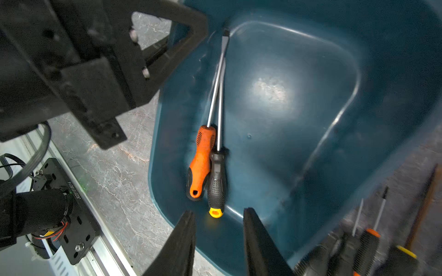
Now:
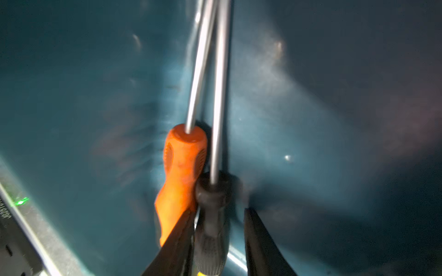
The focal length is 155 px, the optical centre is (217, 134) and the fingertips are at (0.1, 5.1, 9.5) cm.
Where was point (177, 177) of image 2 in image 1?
[203, 146]
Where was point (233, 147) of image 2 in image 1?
[226, 135]
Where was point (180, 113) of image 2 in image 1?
[203, 121]
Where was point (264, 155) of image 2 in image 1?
[237, 137]
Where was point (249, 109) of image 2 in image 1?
[229, 117]
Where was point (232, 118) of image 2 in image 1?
[225, 121]
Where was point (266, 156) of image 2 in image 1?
[238, 138]
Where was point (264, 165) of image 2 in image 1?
[238, 142]
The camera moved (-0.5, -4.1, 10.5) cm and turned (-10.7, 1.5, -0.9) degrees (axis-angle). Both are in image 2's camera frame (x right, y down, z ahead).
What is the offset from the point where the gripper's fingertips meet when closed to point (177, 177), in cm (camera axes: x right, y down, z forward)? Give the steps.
In image 1: (203, 146)
Lens distortion: small
Without the rotation = (203, 146) rotated by (10.7, -1.5, 0.9) degrees = (199, 117)
Shift in y = 117 - 177 = -60 px
Pixels from centre = 117 - 134 = -17 px
Depth = (focal length * move down - pixels from centre * move ahead) / shift = (155 * (-4.1) - (-17) * 10.5) / (-60) = (-635.5 - (-178.5)) / (-60) = -457 / (-60) = 7.6 cm
Right of the camera = (x - centre x) * depth / focal length = (177 - 217) * 7.6 / 155 = -2.0 cm
Down from the camera = (y - centre y) * depth / focal length = (177 - 134) * 7.6 / 155 = 2.1 cm
Offset = (right, down, depth) - fingertips = (-2.0, 2.1, 7.6) - (0.1, 5.1, 9.5) = (-2.1, -3.0, -1.9) cm
Would closing now pinch that exact spot? no
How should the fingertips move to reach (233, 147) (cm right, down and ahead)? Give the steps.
In image 1: (226, 135)
Lens distortion: small
Without the rotation = (226, 135) rotated by (10.7, -1.5, 0.9) degrees = (222, 106)
Shift in y = 106 - 147 = -41 px
Pixels from centre = 106 - 134 = -28 px
Depth = (focal length * move down - pixels from centre * move ahead) / shift = (155 * (-4.1) - (-28) * 10.5) / (-41) = (-635.5 - (-294)) / (-41) = -341.5 / (-41) = 8.3 cm
Right of the camera = (x - centre x) * depth / focal length = (233 - 217) * 8.3 / 155 = 0.9 cm
Down from the camera = (y - centre y) * depth / focal length = (147 - 134) * 8.3 / 155 = 0.7 cm
Offset = (right, down, depth) - fingertips = (0.9, 0.7, 8.3) - (0.1, 5.1, 9.5) = (0.8, -4.4, -1.2) cm
Would closing now pinch that exact spot? no
